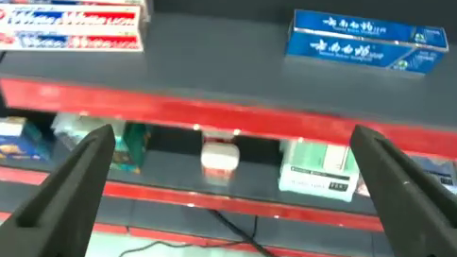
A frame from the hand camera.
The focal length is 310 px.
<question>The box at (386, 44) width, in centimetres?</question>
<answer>5.3 cm</answer>
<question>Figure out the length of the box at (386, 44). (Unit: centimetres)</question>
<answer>18.3 cm</answer>
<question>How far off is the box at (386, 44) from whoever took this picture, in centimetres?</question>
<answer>36.5 cm</answer>
